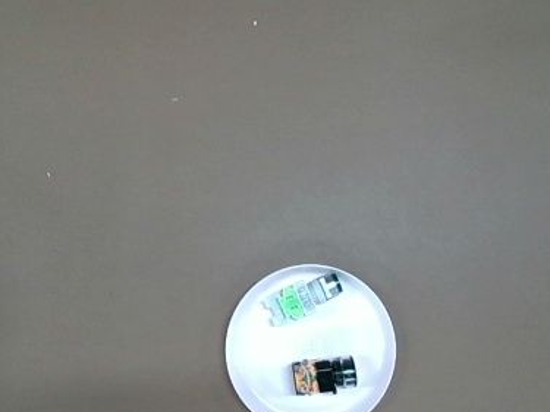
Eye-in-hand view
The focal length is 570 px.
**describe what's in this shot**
A round white plate sits on a plain grey-brown surface, holding two small switch-like parts, one grey and green and the other black and orange.

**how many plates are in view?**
There is one plate.

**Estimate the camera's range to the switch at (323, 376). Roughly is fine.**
59 centimeters

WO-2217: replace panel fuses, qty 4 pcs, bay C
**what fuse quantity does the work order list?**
The work order lists 4 pcs.

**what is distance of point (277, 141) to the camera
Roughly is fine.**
66 centimeters

